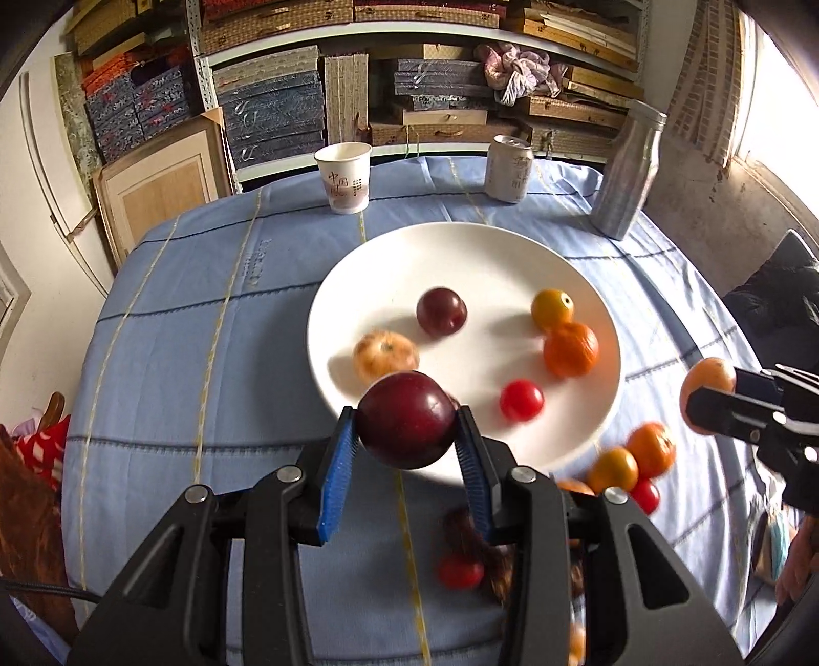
(1) After an up-down flip of the picture, where would the larger wrinkled orange mandarin at (x=569, y=349) sit relative to the pale speckled round fruit at (x=385, y=354): left or right?
Solution: right
(2) If the image were flipped only top to bottom, which side of the pale speckled round fruit at (x=385, y=354) would the small red tomato at (x=521, y=401) be on, right or left?
Solution: right
